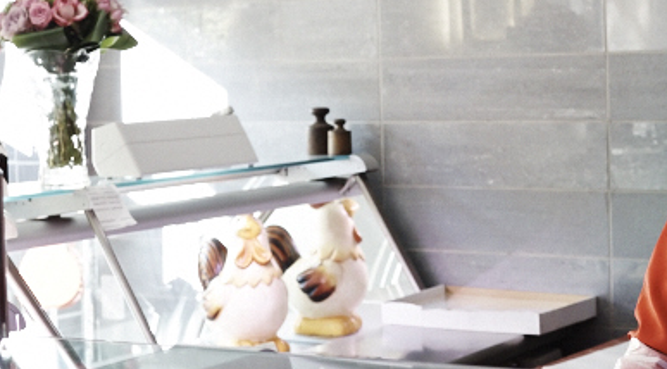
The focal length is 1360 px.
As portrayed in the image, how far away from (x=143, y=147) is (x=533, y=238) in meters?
1.15

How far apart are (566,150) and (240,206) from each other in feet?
3.20

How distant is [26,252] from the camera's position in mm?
3167

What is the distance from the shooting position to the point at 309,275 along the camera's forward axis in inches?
146

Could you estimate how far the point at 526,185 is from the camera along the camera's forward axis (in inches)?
156

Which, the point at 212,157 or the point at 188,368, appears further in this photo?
the point at 212,157

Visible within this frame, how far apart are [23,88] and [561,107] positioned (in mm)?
1918

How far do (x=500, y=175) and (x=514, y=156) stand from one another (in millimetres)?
74

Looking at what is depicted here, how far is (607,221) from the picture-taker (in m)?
3.81

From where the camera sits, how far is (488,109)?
4.00 metres

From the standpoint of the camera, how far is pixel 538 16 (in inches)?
153

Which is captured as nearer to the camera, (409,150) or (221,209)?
(221,209)

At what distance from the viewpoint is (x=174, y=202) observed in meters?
3.39

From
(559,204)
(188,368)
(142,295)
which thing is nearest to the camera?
(188,368)

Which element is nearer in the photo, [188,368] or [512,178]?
[188,368]

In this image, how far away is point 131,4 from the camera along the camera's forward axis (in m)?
4.70

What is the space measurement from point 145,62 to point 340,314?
137 centimetres

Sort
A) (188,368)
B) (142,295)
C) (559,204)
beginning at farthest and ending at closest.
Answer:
(559,204)
(142,295)
(188,368)

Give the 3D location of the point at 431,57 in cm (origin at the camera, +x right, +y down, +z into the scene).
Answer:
(29, -38, 410)

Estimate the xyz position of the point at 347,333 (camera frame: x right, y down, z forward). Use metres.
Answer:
(0.04, 0.40, 3.74)

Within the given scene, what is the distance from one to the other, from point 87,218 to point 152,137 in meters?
0.60

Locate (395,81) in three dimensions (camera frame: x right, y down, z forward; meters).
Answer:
(0.19, -0.31, 4.18)

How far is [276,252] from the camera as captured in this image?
365cm
